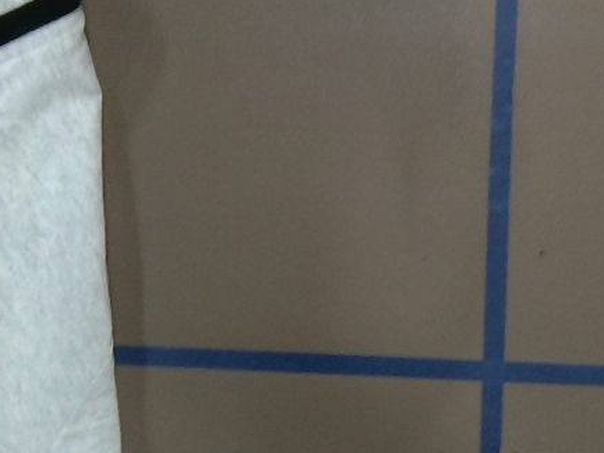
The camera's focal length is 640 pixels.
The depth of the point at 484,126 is 29.5 cm.
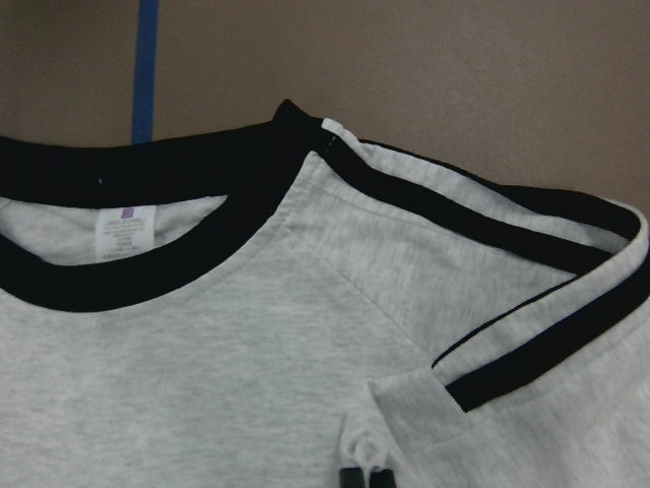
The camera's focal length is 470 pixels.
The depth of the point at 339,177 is 19.9 cm.
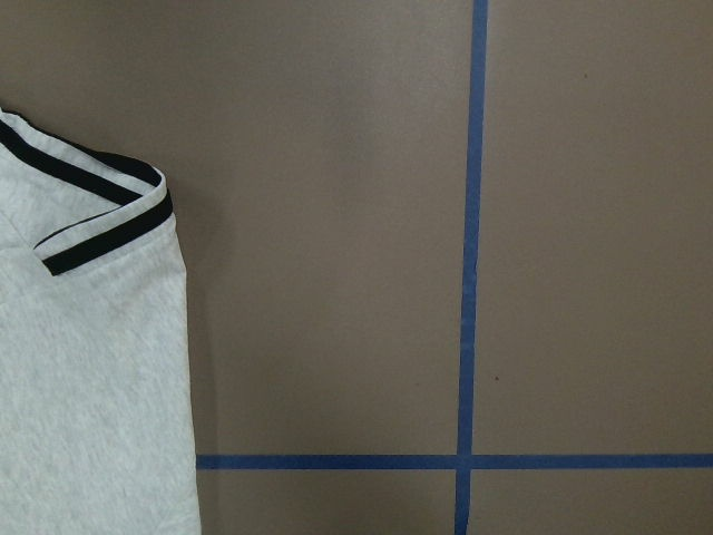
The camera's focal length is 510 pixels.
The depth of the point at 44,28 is 32.8 cm.
